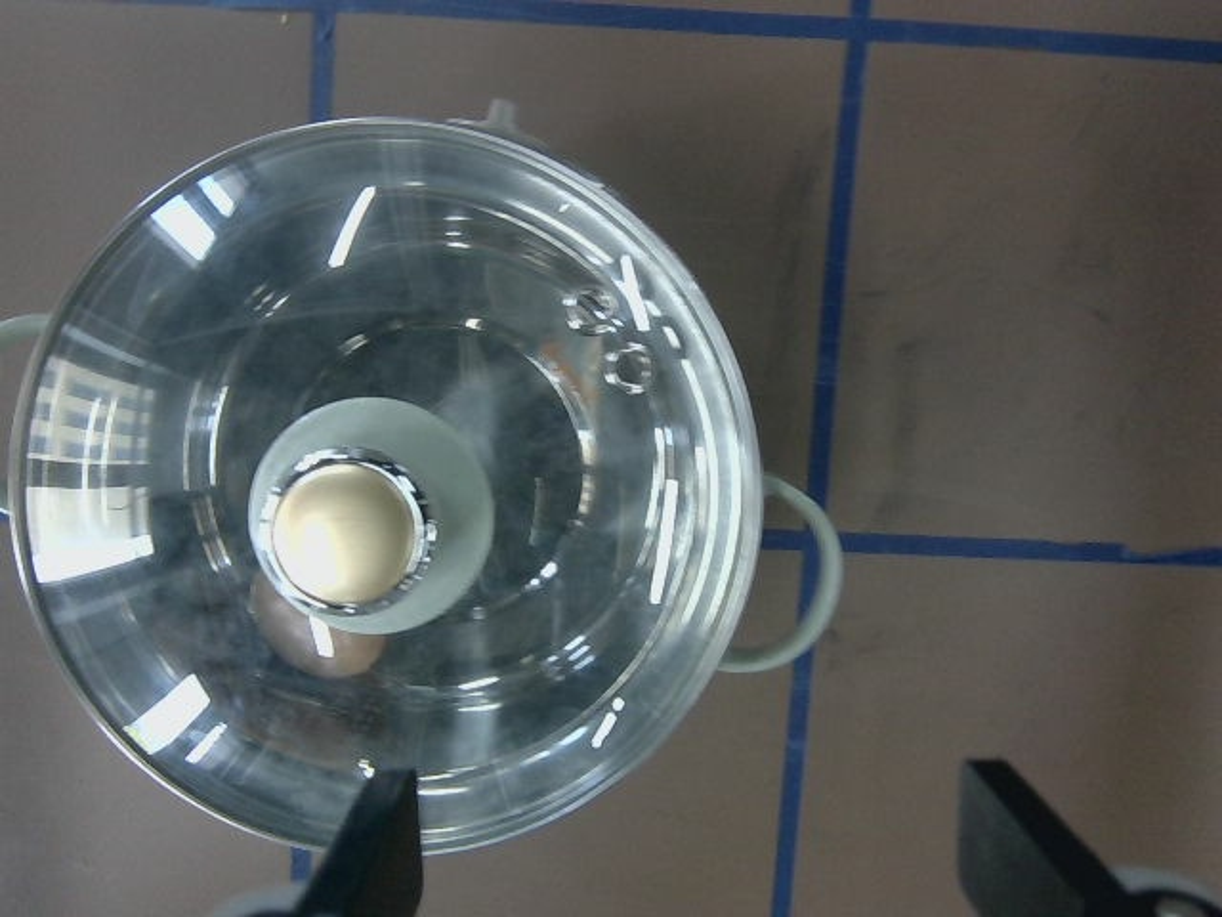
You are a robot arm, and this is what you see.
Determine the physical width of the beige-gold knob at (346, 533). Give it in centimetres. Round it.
4cm

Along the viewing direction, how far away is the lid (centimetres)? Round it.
22cm

